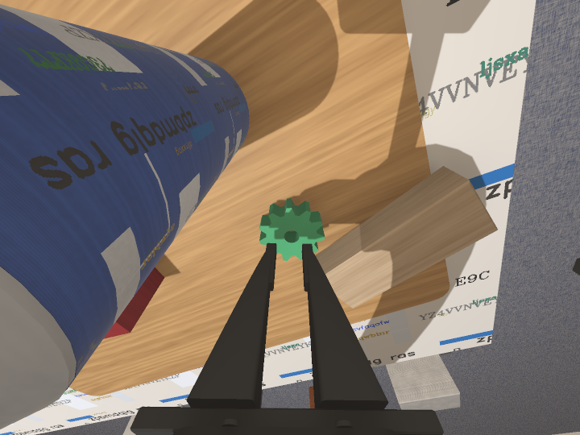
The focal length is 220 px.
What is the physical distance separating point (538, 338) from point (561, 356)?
0.403 m

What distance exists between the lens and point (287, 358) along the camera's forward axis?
0.946 feet

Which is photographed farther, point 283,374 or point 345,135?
point 283,374

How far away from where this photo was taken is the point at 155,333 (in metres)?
0.252

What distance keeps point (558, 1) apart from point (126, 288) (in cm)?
105.3

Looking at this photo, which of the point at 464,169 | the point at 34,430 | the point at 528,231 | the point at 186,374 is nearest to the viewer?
the point at 464,169

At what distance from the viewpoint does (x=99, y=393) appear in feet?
1.115

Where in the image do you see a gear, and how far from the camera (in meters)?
(292, 222), 0.153 meters

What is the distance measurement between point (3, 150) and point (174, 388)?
1.468 ft

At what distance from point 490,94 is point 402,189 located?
70mm

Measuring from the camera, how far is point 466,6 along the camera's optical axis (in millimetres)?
105

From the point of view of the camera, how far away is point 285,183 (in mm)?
152

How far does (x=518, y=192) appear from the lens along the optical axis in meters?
0.848

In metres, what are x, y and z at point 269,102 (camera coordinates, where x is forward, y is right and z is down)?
(0.125, -0.012, -0.067)

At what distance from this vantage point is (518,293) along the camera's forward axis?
3.864ft

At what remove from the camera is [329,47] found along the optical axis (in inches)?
4.40

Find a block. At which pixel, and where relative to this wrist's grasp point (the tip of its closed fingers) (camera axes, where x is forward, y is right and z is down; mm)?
(407, 238), offset (-4, 79, -7)

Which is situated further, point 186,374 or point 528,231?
point 528,231

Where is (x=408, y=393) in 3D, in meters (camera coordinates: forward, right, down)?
(1.128, 0.619, 0.923)

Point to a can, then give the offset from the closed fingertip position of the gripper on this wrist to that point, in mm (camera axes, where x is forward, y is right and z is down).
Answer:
(93,186), offset (-123, -23, -24)
